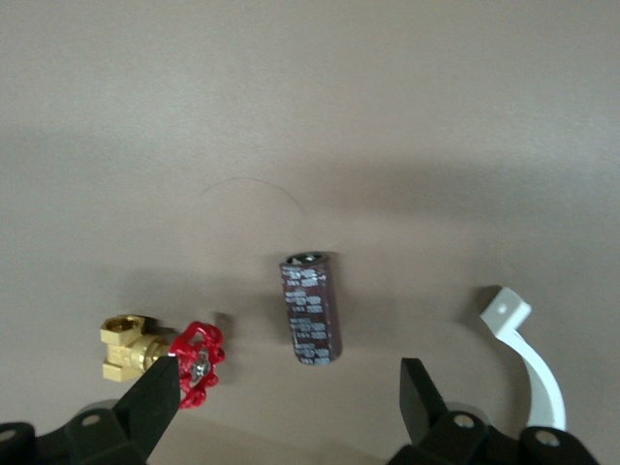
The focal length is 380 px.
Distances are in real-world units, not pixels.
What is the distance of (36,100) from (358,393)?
0.271m

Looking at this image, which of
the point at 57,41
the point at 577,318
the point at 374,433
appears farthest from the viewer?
the point at 374,433

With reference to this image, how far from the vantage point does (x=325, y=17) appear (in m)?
0.204

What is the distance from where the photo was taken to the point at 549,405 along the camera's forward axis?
0.224 metres

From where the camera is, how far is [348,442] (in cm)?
26.1

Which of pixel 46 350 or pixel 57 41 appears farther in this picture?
pixel 46 350

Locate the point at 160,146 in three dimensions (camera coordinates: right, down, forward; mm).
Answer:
(-91, -53, 222)

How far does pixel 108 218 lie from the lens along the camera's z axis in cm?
23.2

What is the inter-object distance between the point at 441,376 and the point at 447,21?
8.45 inches

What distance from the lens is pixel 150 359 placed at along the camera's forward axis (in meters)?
0.223

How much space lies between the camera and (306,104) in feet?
0.703

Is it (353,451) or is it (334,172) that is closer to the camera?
(334,172)

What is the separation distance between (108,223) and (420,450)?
22.0 centimetres

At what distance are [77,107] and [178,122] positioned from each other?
61 mm

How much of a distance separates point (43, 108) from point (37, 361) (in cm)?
16.8

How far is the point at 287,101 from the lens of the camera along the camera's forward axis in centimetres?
21.4

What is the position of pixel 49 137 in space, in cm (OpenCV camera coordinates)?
(-15.8, -6.0, 22.3)

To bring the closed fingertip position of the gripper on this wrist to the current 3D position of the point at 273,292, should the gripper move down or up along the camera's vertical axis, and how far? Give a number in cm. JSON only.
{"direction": "up", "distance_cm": 2.7}

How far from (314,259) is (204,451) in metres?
0.167

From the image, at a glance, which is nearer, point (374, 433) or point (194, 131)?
point (194, 131)

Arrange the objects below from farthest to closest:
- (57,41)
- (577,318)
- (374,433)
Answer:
(374,433), (577,318), (57,41)

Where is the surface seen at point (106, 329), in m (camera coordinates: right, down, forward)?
(-0.125, 0.056, 0.226)

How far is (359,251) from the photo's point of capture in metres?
0.232

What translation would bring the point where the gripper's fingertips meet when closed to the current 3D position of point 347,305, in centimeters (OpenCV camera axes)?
(3.2, -1.8, 7.6)

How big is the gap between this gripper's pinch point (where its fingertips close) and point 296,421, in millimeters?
116

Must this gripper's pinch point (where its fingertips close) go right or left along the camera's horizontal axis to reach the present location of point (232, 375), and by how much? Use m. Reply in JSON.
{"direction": "left", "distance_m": 0.044}

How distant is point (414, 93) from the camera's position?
21.1 cm
